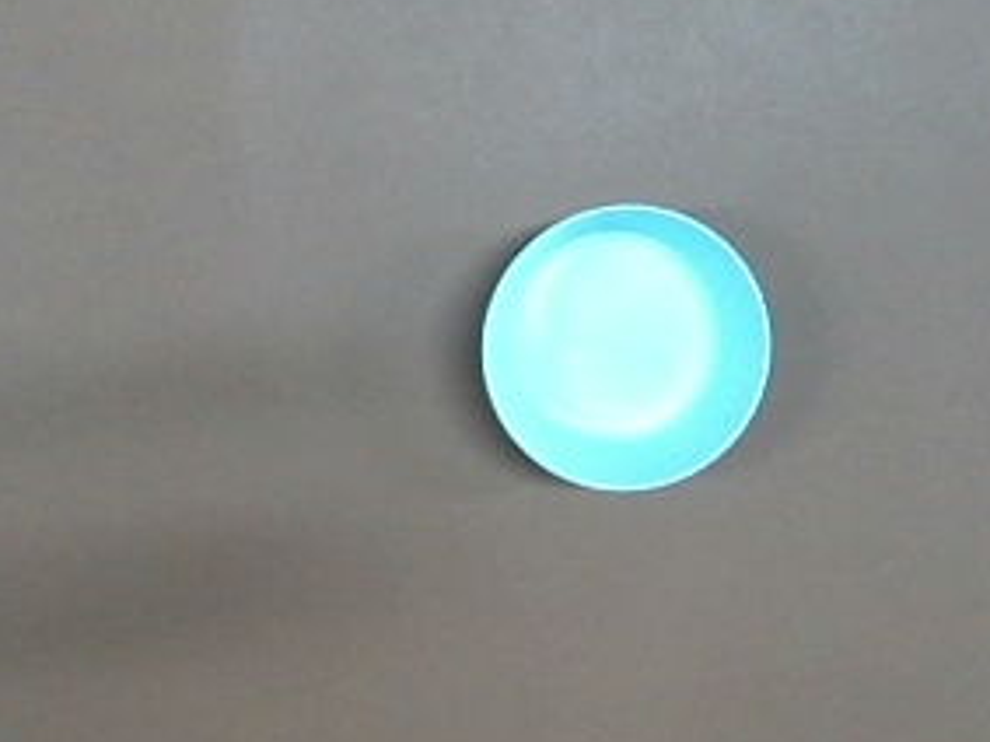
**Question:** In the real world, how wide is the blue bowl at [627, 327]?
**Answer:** 12.1 cm

